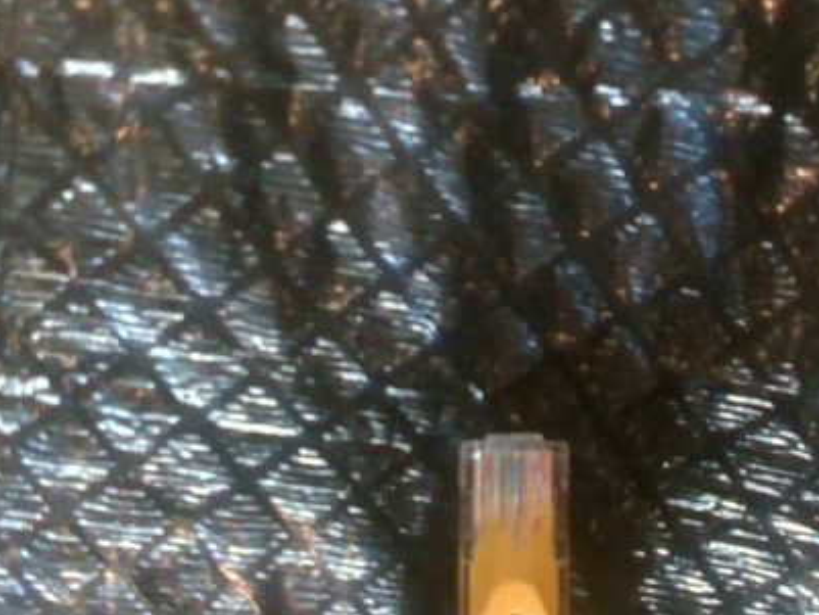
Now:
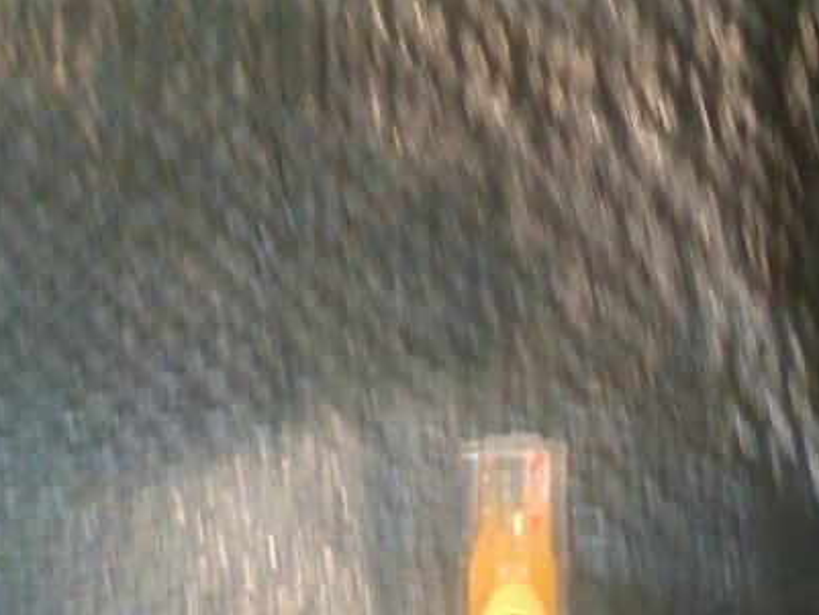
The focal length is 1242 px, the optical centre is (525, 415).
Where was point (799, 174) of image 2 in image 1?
out of view
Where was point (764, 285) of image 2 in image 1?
out of view
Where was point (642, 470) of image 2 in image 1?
out of view
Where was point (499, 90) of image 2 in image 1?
out of view
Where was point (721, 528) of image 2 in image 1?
out of view
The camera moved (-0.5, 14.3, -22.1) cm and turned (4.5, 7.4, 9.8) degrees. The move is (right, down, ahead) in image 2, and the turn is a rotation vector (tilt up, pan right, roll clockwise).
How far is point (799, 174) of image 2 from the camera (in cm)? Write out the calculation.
Match in image 1: out of view, so can't triangulate
Estimated depth ≈ 38.4 cm
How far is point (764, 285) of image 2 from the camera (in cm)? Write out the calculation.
Match in image 1: out of view, so can't triangulate
Estimated depth ≈ 38.8 cm
